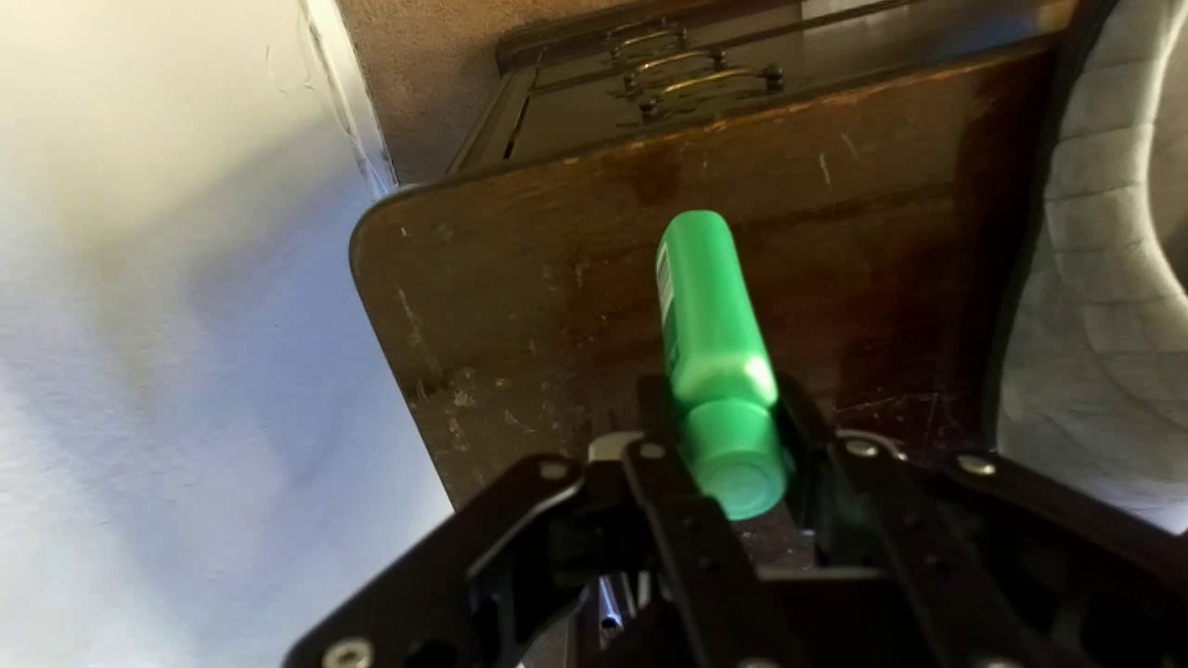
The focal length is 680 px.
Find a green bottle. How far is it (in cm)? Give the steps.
Pixel: (716, 353)
Endpoints: (668, 374), (766, 355)
Size in the image = sqrt((766 - 668)**2 + (374 - 355)**2) = 100 px
Real size ~ 2.3 cm
Distance = focal length * real size / size in the image = 680 * 2.3 / 100 = 15.6 cm
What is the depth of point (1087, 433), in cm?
26.2
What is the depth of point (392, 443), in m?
0.867
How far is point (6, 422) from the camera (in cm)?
37.3
